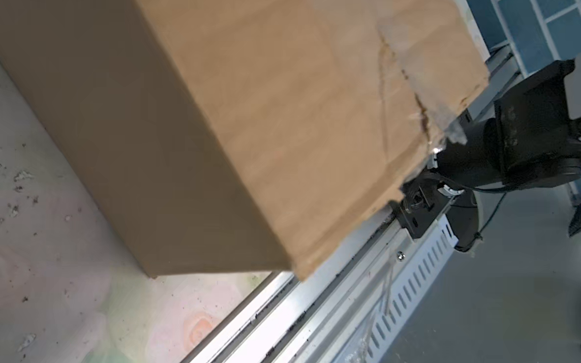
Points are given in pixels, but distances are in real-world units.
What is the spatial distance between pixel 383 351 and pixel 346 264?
0.284 ft

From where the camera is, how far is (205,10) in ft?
0.268

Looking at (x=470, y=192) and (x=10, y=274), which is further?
(x=470, y=192)

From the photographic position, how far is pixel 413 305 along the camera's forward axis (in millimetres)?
360

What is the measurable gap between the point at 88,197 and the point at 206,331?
0.394 ft

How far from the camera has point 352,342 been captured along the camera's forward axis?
0.303 metres

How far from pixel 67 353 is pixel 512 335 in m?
0.501

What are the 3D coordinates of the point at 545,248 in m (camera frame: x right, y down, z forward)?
(0.368, 0.097, 0.547)

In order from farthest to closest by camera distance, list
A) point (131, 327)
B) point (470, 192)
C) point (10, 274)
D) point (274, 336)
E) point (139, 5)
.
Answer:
1. point (470, 192)
2. point (274, 336)
3. point (131, 327)
4. point (10, 274)
5. point (139, 5)

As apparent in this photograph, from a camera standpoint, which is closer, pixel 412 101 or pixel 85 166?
pixel 412 101

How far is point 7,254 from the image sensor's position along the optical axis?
0.545ft

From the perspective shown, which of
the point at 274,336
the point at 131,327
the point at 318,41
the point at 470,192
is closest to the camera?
the point at 318,41

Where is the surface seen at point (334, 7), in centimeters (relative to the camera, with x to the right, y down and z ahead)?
(1.2, -4.8, 11.0)

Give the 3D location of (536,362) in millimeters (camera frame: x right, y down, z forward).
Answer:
(314, 221, 461)

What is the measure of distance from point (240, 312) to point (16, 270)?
152 millimetres

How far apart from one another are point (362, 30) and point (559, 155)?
0.851 feet

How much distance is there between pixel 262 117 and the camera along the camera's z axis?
8.5 cm

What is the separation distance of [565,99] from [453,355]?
0.250 m

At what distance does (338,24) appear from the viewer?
10.9 cm

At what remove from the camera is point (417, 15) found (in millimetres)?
136

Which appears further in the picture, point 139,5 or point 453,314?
point 453,314

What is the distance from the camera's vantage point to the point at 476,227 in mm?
437

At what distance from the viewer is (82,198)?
197 mm
